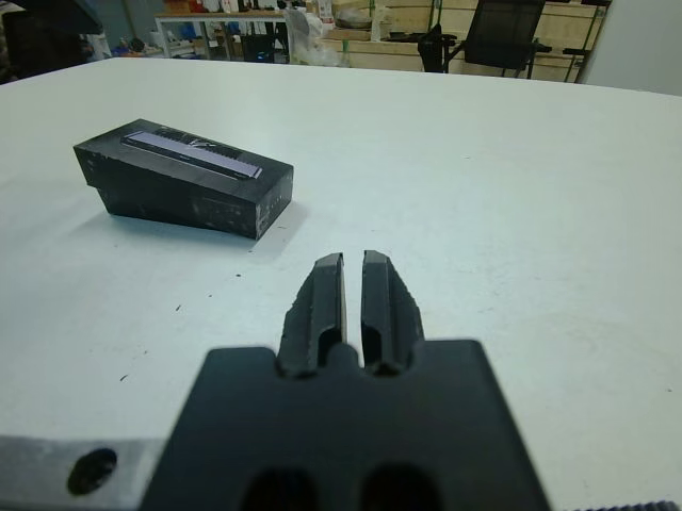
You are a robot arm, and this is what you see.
[INFO] the box at (x=152, y=170) distance from viewpoint: 17.9 centimetres
[INFO] the box at (x=152, y=170) - width: 5.9 centimetres
